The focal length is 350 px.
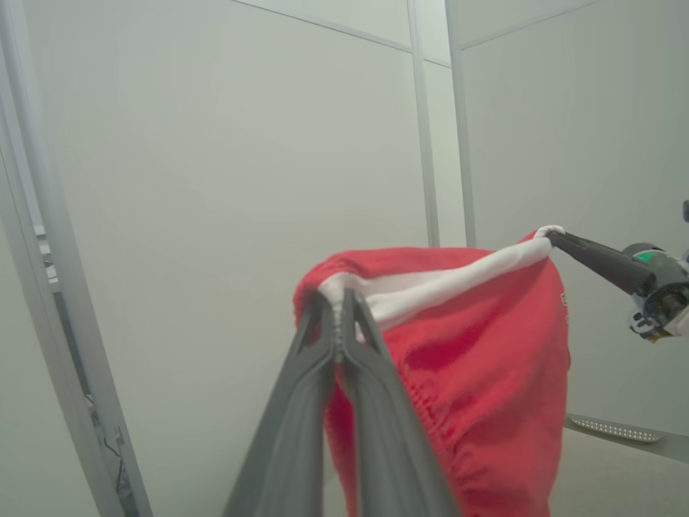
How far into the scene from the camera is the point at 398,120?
96.2 centimetres

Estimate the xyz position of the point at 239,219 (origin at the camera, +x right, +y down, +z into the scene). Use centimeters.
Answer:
(-21.9, -8.2, 74.6)

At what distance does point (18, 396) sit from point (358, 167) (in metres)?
0.767

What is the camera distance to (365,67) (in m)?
0.882

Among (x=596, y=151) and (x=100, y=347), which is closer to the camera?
(x=100, y=347)

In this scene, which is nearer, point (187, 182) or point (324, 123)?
point (187, 182)

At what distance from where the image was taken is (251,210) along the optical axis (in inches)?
30.15

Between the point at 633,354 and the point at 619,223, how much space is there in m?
0.289

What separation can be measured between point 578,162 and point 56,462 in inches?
43.71

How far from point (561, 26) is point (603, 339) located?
0.688 metres

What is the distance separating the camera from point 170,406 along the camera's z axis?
0.638 meters

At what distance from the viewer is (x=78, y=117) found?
1.809 ft

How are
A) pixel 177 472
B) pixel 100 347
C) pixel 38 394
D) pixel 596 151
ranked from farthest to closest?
1. pixel 596 151
2. pixel 177 472
3. pixel 100 347
4. pixel 38 394

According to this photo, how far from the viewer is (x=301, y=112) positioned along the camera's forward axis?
0.821 m

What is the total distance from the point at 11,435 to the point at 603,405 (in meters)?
1.152

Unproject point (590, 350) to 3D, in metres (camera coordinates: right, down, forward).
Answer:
(0.572, 0.212, 0.799)

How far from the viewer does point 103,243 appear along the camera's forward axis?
57.5 centimetres

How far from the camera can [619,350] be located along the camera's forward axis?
2.509ft

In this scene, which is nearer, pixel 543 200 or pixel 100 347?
pixel 100 347

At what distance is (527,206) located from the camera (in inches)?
32.71

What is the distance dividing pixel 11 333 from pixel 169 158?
369mm

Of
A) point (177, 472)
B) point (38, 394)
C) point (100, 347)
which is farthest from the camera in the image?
point (177, 472)

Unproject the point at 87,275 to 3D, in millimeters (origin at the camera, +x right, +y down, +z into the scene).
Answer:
(-411, 27, 557)
